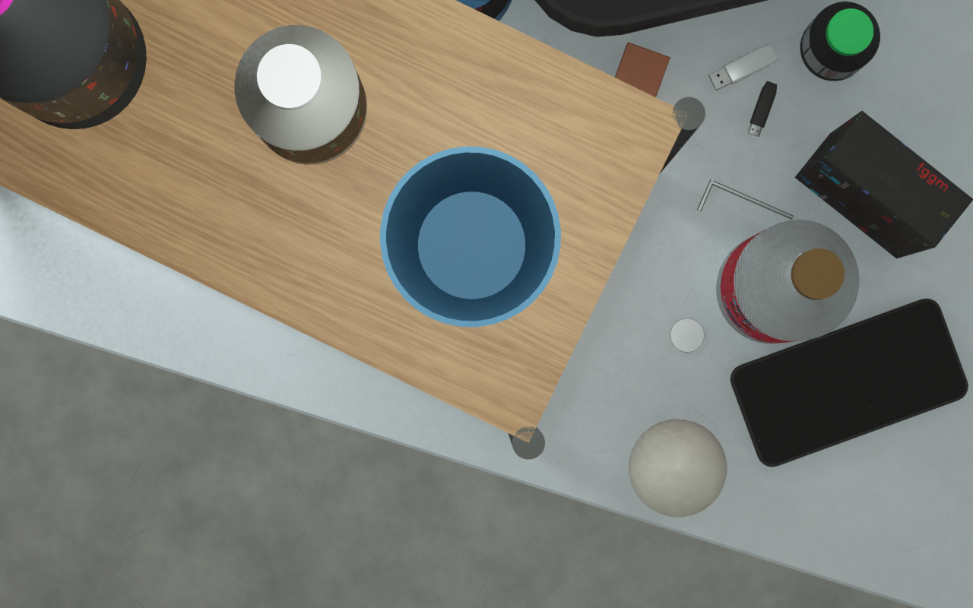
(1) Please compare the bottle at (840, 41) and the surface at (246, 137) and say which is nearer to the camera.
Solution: The surface at (246, 137) is in front.
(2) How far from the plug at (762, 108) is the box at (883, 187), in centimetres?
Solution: approx 20 centimeters
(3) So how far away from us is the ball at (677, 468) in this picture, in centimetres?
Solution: 198 centimeters from the camera.
